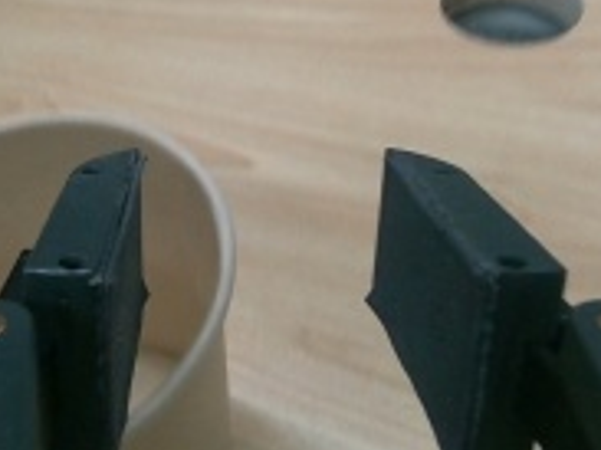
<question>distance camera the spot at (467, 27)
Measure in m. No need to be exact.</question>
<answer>0.28 metres, roughly.</answer>
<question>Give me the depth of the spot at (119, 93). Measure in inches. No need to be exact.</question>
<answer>That's 10 inches.</answer>
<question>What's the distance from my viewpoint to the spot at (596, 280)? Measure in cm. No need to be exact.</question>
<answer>Around 20 centimetres.</answer>
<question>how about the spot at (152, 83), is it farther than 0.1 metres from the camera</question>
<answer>yes</answer>
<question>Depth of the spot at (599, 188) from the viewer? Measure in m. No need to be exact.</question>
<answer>Roughly 0.22 metres.</answer>
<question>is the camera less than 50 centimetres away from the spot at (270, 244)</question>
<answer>yes</answer>
